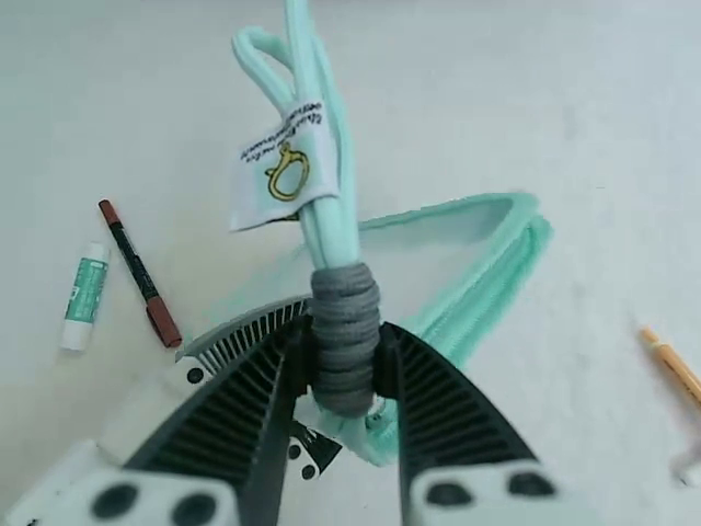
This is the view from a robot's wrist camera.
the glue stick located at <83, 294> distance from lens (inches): 14
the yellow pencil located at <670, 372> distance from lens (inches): 12
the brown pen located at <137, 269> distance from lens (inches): 14
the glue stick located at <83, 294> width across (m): 0.02
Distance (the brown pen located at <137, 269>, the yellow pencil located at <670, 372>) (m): 0.37
